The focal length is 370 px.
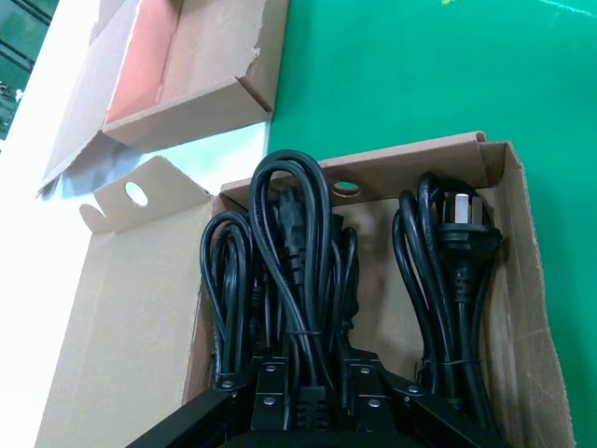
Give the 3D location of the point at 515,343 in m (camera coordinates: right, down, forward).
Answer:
(0.111, 0.062, 0.183)

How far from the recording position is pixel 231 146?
0.347 metres

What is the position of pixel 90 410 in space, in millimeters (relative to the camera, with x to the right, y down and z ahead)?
(-172, 157, 302)

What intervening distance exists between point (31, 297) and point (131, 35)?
0.335m

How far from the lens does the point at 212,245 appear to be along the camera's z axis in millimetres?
260

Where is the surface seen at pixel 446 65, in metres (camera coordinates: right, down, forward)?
(0.109, -0.113, 0.263)

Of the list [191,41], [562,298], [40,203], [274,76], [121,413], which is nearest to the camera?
[562,298]

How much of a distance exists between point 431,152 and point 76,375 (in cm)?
35.8

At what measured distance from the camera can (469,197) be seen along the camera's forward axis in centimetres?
20.4

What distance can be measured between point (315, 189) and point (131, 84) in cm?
32.0

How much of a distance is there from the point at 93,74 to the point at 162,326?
1.276 feet

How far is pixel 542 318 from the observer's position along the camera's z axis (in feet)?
0.491

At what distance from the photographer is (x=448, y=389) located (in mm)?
173

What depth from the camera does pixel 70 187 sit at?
47.9cm

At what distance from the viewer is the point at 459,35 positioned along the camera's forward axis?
26.5 centimetres

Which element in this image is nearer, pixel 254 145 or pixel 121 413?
pixel 121 413

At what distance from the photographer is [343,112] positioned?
11.72 inches

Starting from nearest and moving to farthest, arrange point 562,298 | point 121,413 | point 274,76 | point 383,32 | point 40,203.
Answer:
point 562,298 → point 121,413 → point 383,32 → point 274,76 → point 40,203

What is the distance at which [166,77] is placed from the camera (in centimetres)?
44.2

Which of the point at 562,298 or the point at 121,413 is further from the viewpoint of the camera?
the point at 121,413

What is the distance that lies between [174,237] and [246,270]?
0.310 feet

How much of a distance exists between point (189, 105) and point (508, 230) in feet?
0.870

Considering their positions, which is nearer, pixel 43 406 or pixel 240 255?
pixel 240 255
